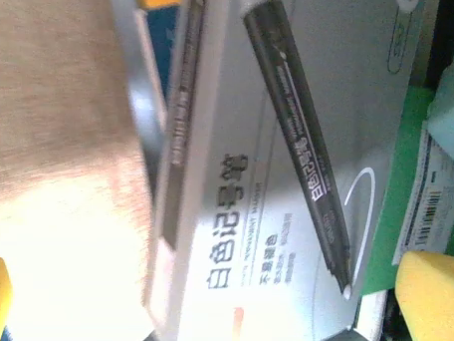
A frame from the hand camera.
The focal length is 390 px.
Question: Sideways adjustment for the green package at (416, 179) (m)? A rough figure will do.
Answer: right 0.09 meters

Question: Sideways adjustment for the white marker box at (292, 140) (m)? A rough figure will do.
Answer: right 0.03 meters

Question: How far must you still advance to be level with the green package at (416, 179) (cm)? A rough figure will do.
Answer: 7 centimeters

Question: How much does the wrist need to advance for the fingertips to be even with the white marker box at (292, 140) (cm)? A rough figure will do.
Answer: 4 centimeters

